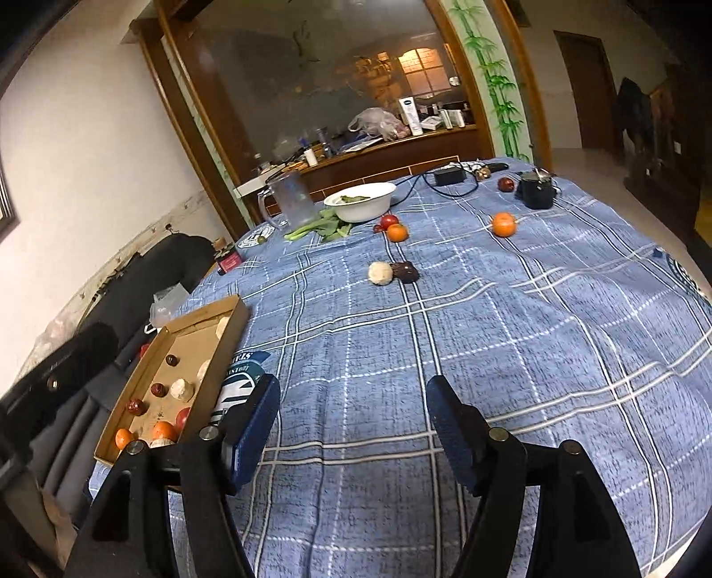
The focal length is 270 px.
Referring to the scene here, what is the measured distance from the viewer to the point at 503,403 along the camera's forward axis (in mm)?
171

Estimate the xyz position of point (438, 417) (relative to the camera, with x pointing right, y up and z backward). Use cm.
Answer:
(3.3, -4.2, -9.4)

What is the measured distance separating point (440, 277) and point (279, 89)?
4.310ft

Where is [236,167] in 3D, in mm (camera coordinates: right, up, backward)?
(-618, 752, -1243)

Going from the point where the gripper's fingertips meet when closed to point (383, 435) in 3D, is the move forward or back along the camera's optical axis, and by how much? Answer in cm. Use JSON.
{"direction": "forward", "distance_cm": 6.2}

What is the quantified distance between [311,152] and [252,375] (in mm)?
1075

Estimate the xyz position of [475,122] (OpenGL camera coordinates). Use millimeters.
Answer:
(455, 680, -760)

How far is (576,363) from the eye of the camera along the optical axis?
6.36 inches

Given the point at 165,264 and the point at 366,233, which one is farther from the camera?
the point at 165,264

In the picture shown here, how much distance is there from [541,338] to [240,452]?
235mm

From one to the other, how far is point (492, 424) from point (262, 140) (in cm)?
159.0

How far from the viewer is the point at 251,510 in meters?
0.164

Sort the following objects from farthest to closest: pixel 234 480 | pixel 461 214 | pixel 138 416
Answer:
pixel 461 214, pixel 138 416, pixel 234 480

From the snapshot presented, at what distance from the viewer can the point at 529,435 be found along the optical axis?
0.469 ft

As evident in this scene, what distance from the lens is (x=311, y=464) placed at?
18.8 cm

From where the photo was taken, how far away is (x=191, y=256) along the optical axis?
4.184ft

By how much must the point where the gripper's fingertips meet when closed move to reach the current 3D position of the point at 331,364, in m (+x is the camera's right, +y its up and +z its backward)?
(-0.022, -0.022, -0.143)

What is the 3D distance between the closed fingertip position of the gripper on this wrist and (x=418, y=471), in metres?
0.093

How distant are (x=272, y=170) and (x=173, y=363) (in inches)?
44.07

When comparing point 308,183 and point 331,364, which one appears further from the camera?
point 308,183

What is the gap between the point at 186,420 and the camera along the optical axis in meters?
0.225

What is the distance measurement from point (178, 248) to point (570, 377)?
1575 mm

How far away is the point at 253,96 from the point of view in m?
1.044

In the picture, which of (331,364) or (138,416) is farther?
(138,416)

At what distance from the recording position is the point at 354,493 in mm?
159

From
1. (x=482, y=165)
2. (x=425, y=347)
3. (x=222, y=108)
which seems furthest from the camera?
(x=222, y=108)

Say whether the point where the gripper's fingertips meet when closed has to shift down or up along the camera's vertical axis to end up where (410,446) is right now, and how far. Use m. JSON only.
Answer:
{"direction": "down", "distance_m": 0.065}
